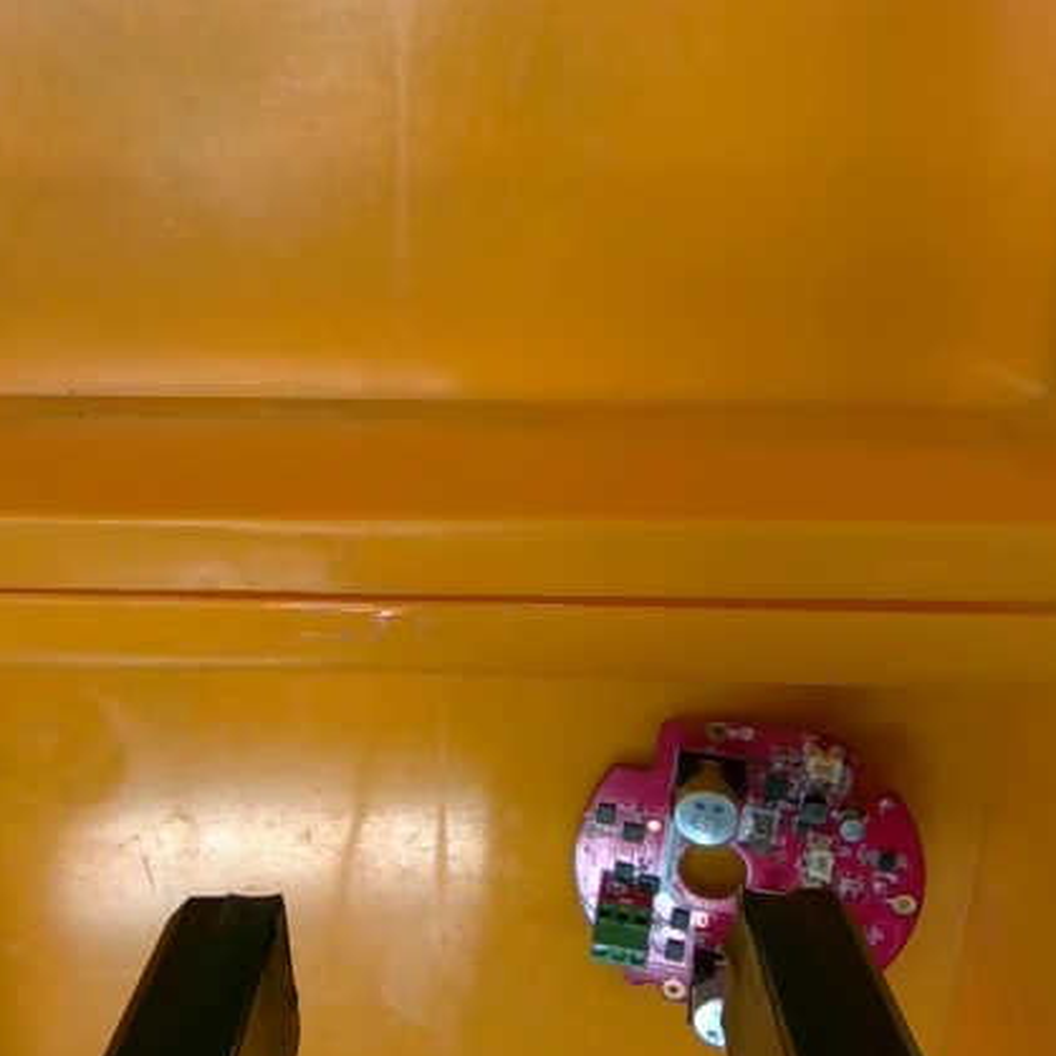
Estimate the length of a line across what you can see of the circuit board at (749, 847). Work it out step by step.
Physical size: about 9.0 cm
Edge pixels: (576, 875), (913, 822)
Size in pixels = sqrt((913 - 576)^2 + (875 - 822)^2) = 341 px
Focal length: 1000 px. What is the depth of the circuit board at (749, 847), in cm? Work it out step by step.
Distance from the camera = focal length * physical size / size in pixels = 1000 * 9.0 / 341 = 26.4 cm
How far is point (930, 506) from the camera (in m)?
0.183
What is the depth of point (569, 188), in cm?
22.1
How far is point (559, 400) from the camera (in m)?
0.235
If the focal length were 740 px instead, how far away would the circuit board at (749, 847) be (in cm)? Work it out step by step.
Distance from the camera = focal length * physical size / size in pixels = 740 * 9.0 / 341 = 19.5 cm
